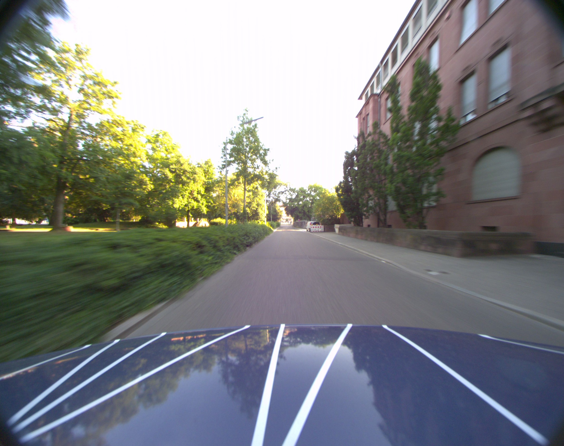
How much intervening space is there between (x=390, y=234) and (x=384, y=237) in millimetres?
811

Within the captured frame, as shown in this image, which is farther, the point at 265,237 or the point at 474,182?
the point at 265,237

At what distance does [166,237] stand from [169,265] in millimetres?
2984

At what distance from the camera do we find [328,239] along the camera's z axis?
1956 cm

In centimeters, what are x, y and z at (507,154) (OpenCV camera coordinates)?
(1015, -317, 895)

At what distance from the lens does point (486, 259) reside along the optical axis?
771 centimetres

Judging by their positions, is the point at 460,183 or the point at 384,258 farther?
the point at 460,183

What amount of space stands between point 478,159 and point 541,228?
431 cm

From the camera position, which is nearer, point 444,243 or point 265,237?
point 444,243

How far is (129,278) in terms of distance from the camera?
12.3ft

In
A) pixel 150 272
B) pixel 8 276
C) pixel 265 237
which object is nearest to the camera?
pixel 8 276

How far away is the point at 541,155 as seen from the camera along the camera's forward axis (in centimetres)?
755

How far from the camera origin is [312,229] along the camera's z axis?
33.4m

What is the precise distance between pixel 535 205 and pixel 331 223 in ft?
94.3

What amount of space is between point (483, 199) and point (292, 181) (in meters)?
61.1

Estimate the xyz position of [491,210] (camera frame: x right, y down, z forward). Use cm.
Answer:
(987, -71, 938)

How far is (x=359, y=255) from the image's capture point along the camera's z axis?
10.4 meters

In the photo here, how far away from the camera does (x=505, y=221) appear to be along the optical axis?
8.77 meters

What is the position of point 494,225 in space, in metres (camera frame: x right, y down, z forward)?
(9.85, 0.03, 9.23)

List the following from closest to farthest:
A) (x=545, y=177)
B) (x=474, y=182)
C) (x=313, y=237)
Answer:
(x=545, y=177) < (x=474, y=182) < (x=313, y=237)

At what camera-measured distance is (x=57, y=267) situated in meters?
3.04

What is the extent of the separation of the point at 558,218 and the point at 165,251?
1317 centimetres

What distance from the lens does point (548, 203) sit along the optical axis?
7376mm
